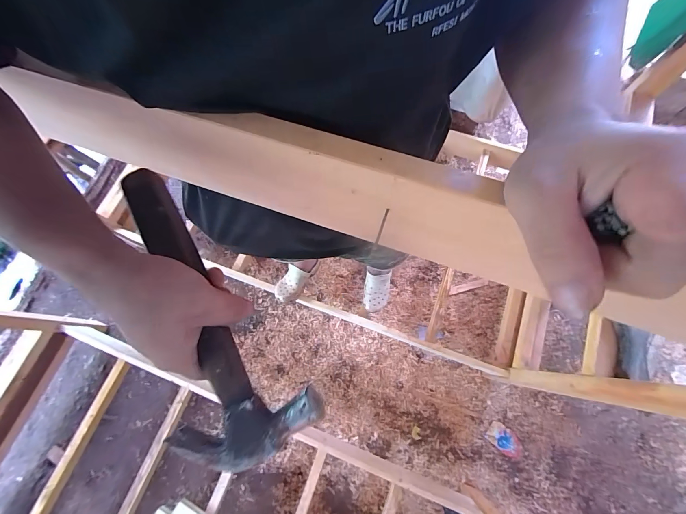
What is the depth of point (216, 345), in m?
0.256
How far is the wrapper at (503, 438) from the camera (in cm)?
136.8
